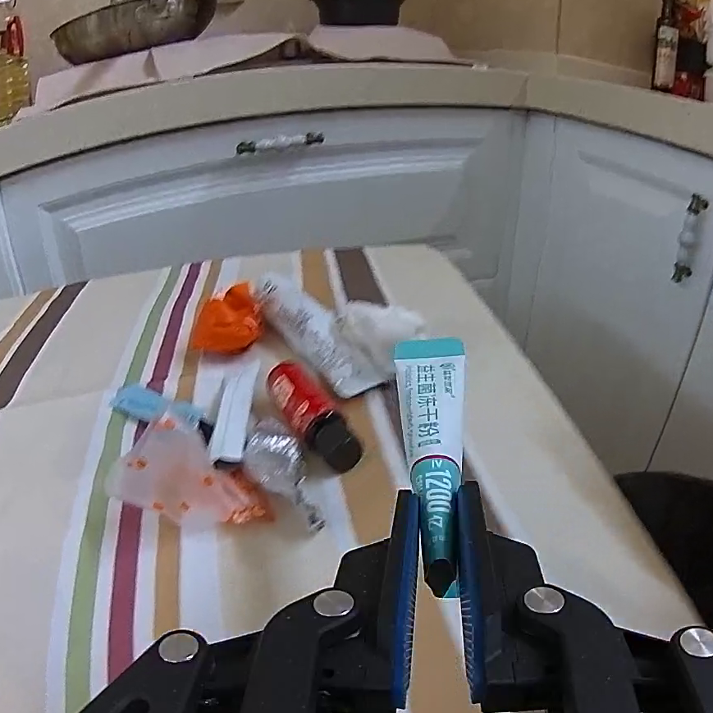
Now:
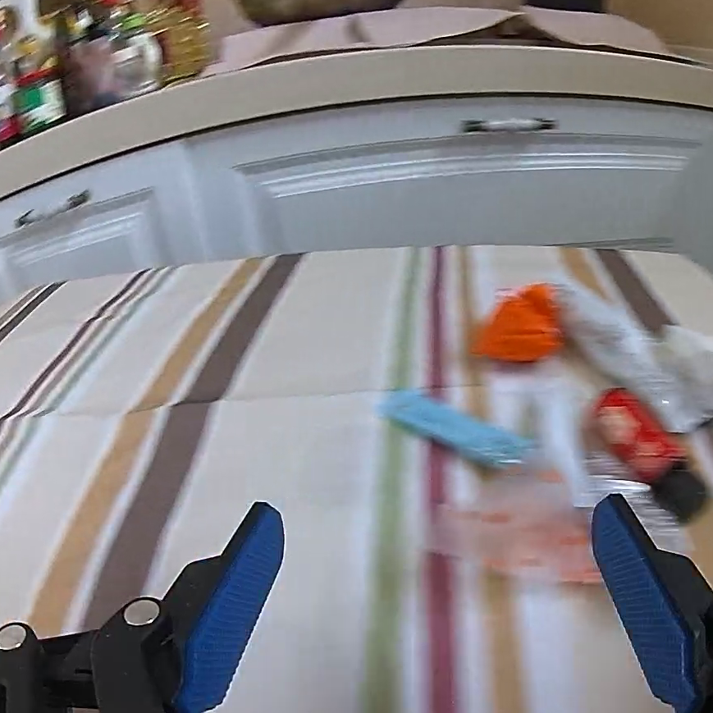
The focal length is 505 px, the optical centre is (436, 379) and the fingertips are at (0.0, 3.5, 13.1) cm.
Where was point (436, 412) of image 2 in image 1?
[146, 399]
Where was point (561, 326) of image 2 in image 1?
[263, 317]
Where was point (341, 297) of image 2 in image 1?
[107, 315]
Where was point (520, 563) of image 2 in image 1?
[179, 508]
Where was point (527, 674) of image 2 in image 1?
[180, 601]
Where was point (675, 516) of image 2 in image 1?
[330, 468]
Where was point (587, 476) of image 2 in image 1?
[250, 436]
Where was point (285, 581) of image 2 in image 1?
[26, 538]
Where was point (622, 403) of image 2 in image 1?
[285, 372]
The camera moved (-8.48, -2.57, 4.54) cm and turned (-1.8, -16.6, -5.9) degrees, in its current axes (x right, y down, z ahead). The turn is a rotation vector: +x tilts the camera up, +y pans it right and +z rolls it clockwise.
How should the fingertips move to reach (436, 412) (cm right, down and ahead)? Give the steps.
Same point in image 1: (146, 399)
Lens distortion: too large to triangulate
Estimated depth ≈ 24.2 cm
Right of the camera = (x - centre x) * depth / focal length = (436 - 436) * 24.2 / 505 = 0.0 cm
Down from the camera = (y - centre y) * depth / focal length = (412 - 379) * 24.2 / 505 = 1.6 cm
Offset = (right, down, depth) - fingertips = (0.0, 1.6, 24.2) - (0.0, 3.5, 13.1) = (0.0, -1.9, 11.1) cm
If I closed now, would that point be between the fingertips? no
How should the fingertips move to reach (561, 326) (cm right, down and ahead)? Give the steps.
Same point in image 1: (263, 317)
Lens distortion: too large to triangulate
Estimated depth ≈ 29.3 cm
Right of the camera = (x - centre x) * depth / focal length = (561 - 436) * 29.3 / 505 = 7.3 cm
Down from the camera = (y - centre y) * depth / focal length = (326 - 379) * 29.3 / 505 = -3.1 cm
Offset = (right, down, depth) - fingertips = (7.3, -3.1, 29.3) - (0.0, 3.5, 13.1) = (7.3, -6.6, 16.2) cm
If I closed now, would that point be between the fingertips? no
